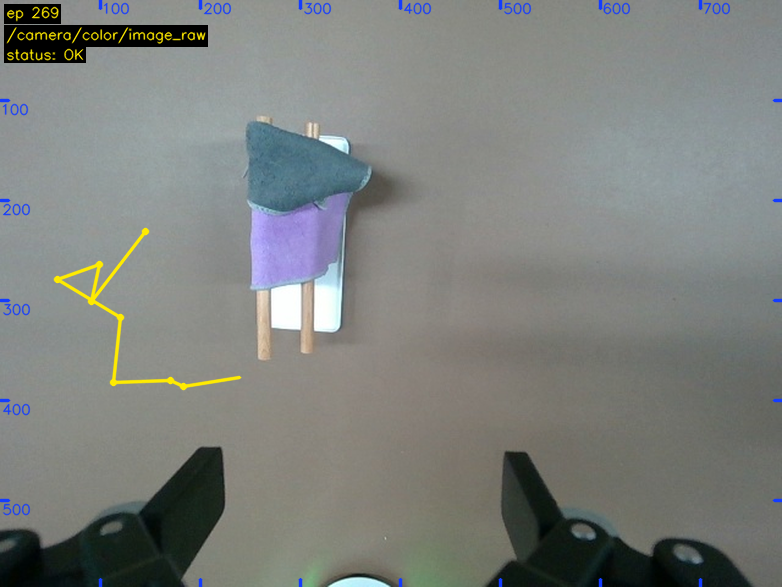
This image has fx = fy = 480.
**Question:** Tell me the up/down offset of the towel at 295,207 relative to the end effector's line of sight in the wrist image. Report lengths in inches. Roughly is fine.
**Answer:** Up by 5 in.

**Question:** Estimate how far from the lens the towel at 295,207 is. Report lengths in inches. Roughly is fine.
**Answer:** Around 18 in.

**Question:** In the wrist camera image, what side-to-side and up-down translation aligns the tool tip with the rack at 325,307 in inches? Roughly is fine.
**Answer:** Left by 3 in, up by 0 in.

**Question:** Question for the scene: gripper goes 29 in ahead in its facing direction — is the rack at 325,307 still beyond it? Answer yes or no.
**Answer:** No.

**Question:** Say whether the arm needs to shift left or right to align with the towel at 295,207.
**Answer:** Left.

